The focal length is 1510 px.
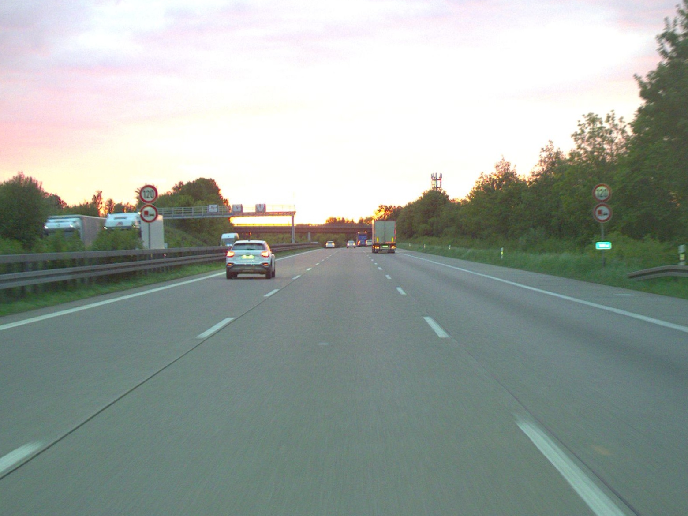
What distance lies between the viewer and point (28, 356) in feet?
65.0

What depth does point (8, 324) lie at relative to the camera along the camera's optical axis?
27.1 m

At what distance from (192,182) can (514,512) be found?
51.3 m

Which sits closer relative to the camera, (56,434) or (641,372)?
(56,434)

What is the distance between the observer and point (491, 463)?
10.4 meters

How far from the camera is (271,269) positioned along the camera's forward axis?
56522mm

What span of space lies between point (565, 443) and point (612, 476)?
5.08 feet

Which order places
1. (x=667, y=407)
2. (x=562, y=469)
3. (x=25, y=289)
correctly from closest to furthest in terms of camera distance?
(x=562, y=469), (x=667, y=407), (x=25, y=289)

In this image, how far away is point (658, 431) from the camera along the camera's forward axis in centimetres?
1207

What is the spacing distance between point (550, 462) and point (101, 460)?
10.2ft

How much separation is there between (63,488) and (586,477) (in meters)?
3.34

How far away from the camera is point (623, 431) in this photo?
480 inches

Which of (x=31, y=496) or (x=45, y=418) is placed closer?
(x=31, y=496)

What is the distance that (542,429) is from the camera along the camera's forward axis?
1218cm

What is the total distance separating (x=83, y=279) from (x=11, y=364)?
24995mm

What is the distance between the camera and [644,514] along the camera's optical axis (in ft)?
27.8

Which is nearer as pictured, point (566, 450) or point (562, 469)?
point (562, 469)

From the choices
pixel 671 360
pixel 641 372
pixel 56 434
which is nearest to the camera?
pixel 56 434

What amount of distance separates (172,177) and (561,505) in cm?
5123

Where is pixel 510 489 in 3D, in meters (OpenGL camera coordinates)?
(1.03, -1.41, -9.28)

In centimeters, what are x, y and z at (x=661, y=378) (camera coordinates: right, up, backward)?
(349, -131, -1658)

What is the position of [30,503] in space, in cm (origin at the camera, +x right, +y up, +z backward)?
(-182, -142, -881)

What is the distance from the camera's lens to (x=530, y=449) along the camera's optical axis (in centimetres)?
1106
